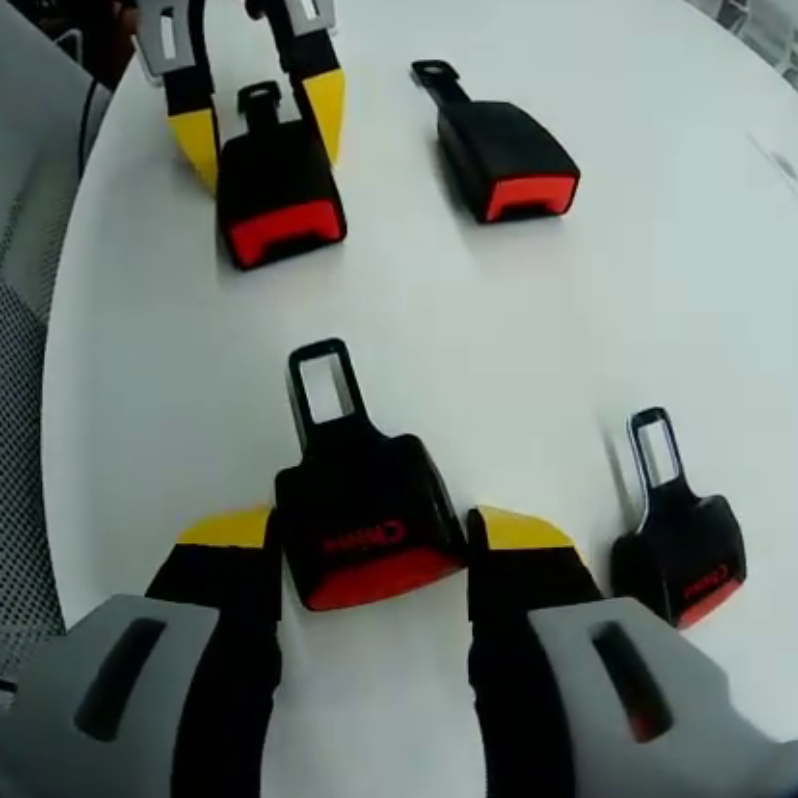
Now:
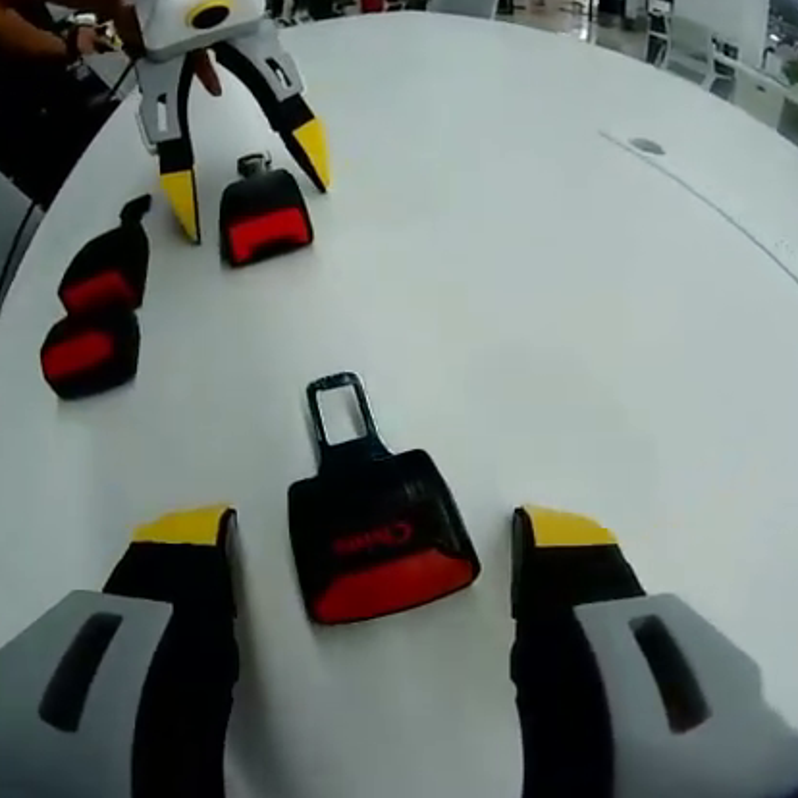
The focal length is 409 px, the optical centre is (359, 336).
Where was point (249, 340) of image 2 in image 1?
[523, 328]
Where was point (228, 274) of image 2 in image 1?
[461, 221]
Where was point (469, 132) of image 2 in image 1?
[646, 97]
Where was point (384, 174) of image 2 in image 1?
[592, 128]
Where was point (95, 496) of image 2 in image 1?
hidden
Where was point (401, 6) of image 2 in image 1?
out of view
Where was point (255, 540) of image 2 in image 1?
hidden
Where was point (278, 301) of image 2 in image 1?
[542, 278]
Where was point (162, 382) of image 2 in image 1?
[414, 376]
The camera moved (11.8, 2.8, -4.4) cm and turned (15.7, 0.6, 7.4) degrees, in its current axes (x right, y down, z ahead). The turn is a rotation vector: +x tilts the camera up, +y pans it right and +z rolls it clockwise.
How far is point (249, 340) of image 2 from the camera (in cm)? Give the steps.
Match in image 1: (523, 328)
Lens distortion: too large to triangulate
Depth by eye ≈ 19.4 cm
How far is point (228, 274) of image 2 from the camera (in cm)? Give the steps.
Match in image 1: (461, 221)
Lens distortion: small
Corrected for the turn = (461, 221) rotated by (-15.7, -0.6, -7.4) degrees = (444, 325)
Disparity in x = 444 - 228 = 216 px
Pixels from centre = 444 - 359 = 85 px
Depth = (focal length × move right - pixels from centre × move ahead) / disparity = (409 × 11.8 - 85 × (-4.4)) / 216 = (4826.2 - (-374)) / 216 = 5200.2 / 216 = 24.1 cm
